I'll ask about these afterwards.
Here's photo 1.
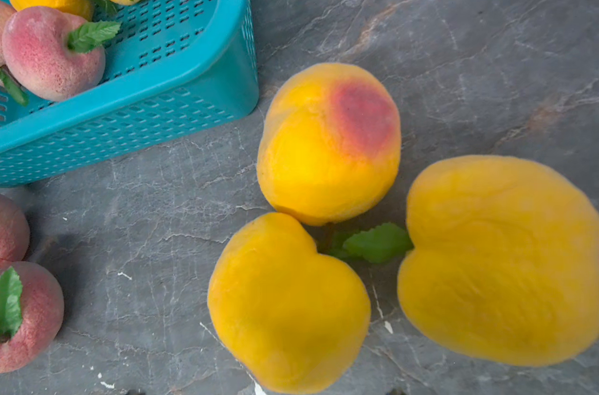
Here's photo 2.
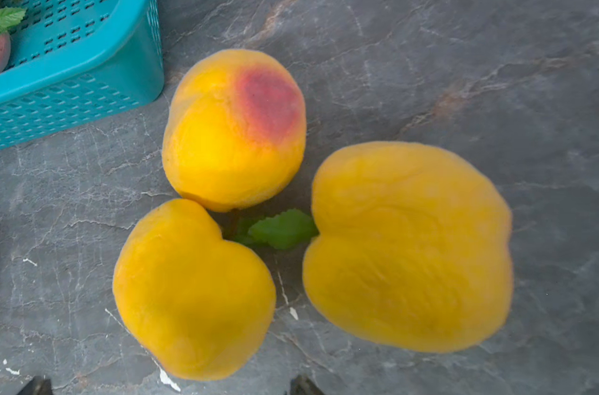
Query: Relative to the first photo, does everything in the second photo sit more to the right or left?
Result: left
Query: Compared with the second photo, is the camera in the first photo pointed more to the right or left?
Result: left
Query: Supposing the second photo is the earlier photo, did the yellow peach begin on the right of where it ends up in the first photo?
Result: no
